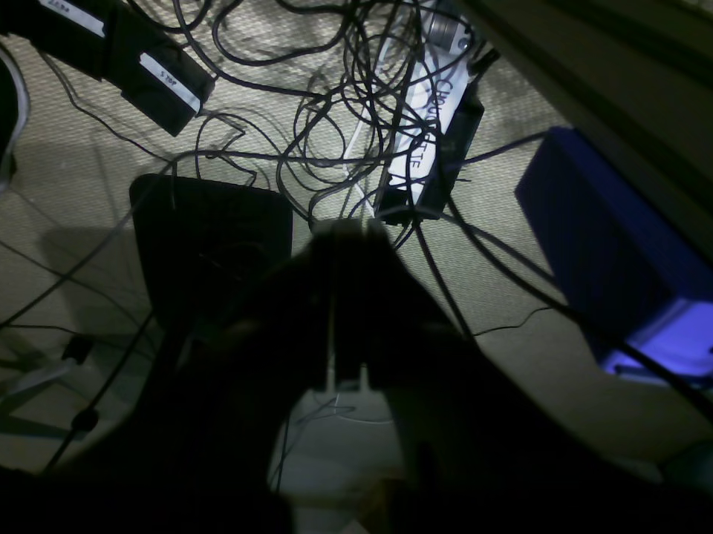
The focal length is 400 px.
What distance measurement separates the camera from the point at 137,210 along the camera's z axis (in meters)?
0.74

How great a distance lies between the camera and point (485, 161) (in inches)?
27.56

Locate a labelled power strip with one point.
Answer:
(431, 125)

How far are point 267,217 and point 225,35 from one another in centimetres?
29.6

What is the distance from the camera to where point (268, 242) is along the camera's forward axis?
2.536ft

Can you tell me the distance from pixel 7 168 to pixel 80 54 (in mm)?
284

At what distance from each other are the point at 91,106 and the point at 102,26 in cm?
14.4

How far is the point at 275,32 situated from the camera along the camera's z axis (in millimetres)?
564

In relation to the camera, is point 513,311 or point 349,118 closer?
point 349,118

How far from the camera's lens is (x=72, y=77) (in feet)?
2.00

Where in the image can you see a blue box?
[610,245]

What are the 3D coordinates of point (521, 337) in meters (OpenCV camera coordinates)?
(0.399, 0.170, 0.982)

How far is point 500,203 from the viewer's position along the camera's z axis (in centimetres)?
75.2

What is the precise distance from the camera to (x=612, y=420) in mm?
1199

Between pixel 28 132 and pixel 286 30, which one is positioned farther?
pixel 28 132

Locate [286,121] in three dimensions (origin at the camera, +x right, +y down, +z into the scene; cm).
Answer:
(-11.2, -23.3, 64.4)

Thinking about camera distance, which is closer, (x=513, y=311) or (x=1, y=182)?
(x=1, y=182)

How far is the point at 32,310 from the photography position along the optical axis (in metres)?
0.92

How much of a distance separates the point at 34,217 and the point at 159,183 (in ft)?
0.94

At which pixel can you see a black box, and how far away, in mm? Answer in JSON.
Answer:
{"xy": [209, 239], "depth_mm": 771}
